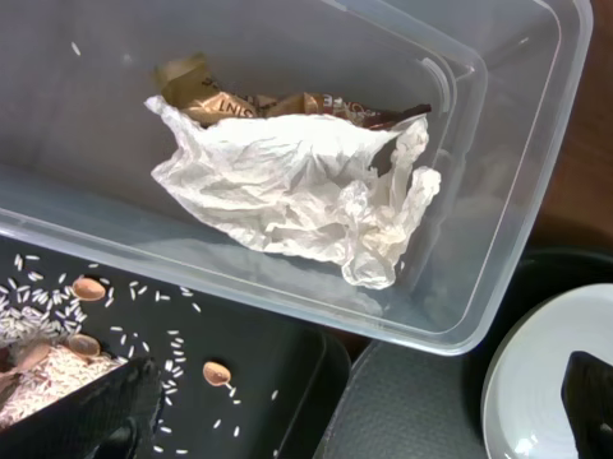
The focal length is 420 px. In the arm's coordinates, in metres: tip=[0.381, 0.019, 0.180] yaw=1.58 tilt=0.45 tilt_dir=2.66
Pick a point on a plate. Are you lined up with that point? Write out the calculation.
Plate: at (604, 319)
Where the gripper would land: (305, 266)
Gap right in the picture ≈ 0.242 m
Gap up in the picture ≈ -0.052 m
Picture right, in the arm's axes = (cos(yaw), sin(yaw)) = (cos(1.58), sin(1.58)) = (-0.009, 1.000)
Picture up, in the arm's axes = (-sin(yaw), cos(yaw)) = (-1.000, -0.009)
Move = gap right × picture right + gap up × picture up = 0.242 × (-0.009, 1.000) + (-0.052) × (-1.000, -0.009) = (0.050, 0.242) m
Target = tip + move = (0.381, 0.019) + (0.050, 0.242) = (0.431, 0.261) m
Distance to move = √(0.050² + 0.242²) = 0.247 m
Lined up (within 0.02 m)? 0.247 ≥ 0.02, so no
